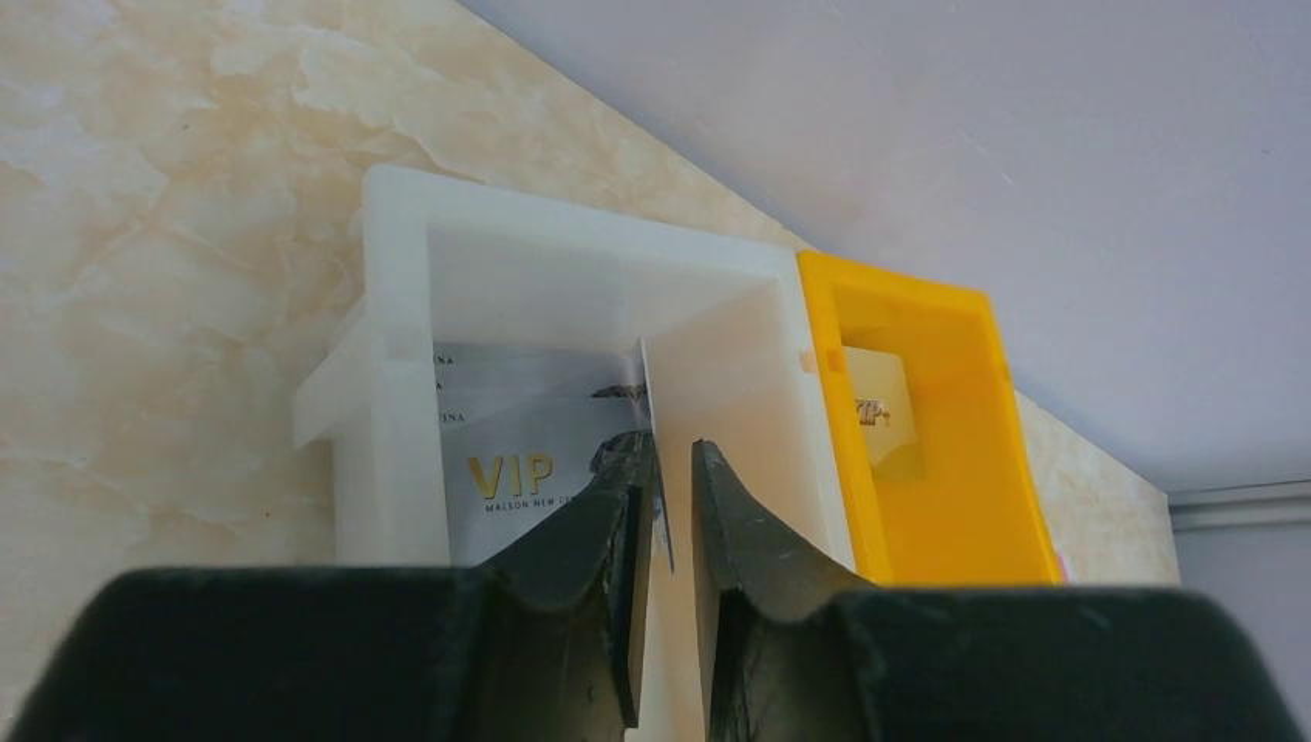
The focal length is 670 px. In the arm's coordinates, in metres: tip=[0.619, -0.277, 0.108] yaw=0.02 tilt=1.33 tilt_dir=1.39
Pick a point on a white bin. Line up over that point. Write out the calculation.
White bin: at (498, 266)
Going straight down, the gripper lands at: (525, 503)
Gap right in the image: about -0.038 m
Gap up in the image: about 0.043 m
Image right, in the arm's axes = (cos(yaw), sin(yaw)) = (cos(0.02), sin(0.02)) = (1.000, 0.020)
Image up, in the arm's axes = (-sin(yaw), cos(yaw)) = (-0.020, 1.000)
Move = gap right * image right + gap up * image up = -0.038 * (1.000, 0.020) + 0.043 * (-0.020, 1.000) = (-0.039, 0.042) m
Goal = tip + move = (0.619, -0.277) + (-0.039, 0.042) = (0.580, -0.235) m
Length of the move = sqrt((-0.039)^2 + 0.042^2) = 0.057 m
Already lined up (within 0.02 m)? 0.057 >= 0.02, so no
